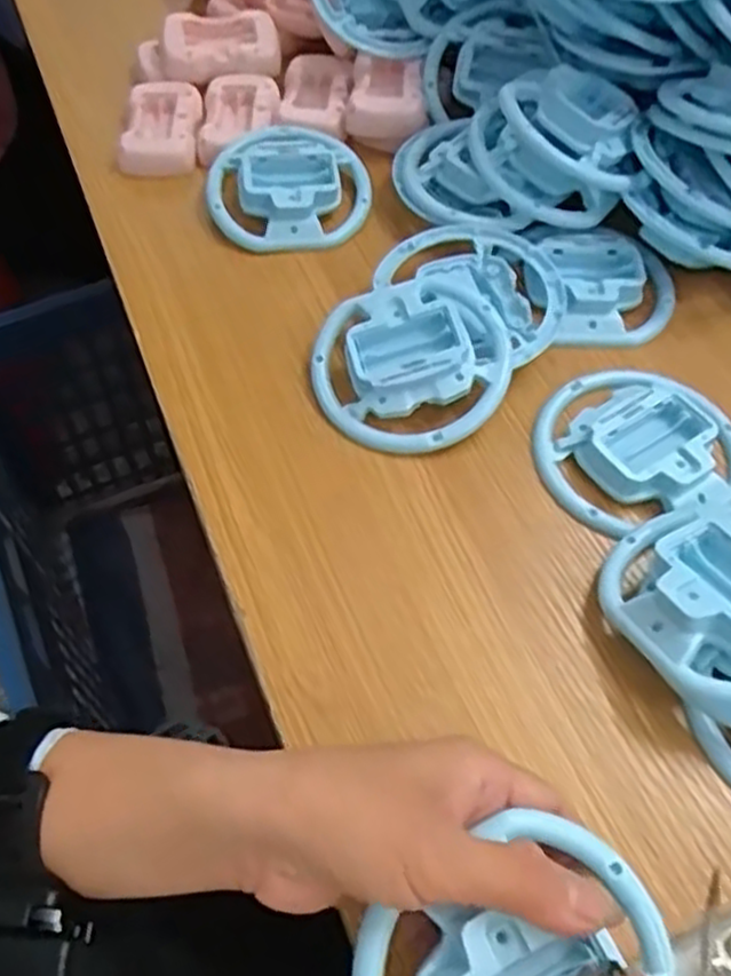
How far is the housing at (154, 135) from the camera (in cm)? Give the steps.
Opposite edges: (161, 81), (161, 177)
Physical size ≈ 6.7 cm
Size in the image = 177 - 81 = 96 px
Focal length ≈ 810 px
Distance from the camera = focal length × physical size / size in the image = 810 × 6.7 / 96 = 56.5 cm
